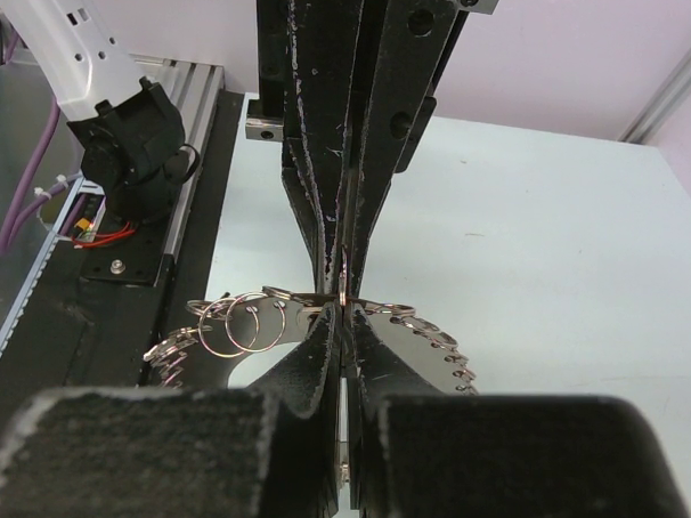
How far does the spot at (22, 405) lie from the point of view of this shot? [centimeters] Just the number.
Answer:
35.8
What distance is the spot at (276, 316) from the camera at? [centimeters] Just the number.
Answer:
19.9
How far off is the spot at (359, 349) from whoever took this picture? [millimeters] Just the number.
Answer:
101
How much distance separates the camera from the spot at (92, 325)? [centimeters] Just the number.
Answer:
40.9
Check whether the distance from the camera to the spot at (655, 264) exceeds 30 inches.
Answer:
no
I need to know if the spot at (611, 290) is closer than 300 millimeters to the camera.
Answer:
no
